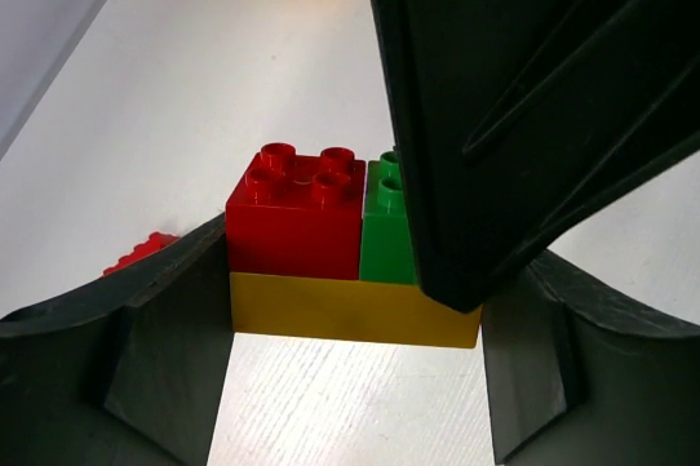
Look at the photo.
Q: how much distance between gripper fingers and the red square studded brick at 295,209
A: 3.4 cm
Q: I need to line up with the green square studded brick at 385,226. How far sideways?
A: 0.8 cm right
Q: Under 6.9 cm from my fingertips to the long yellow plastic brick at 354,309? (yes/no)
A: yes
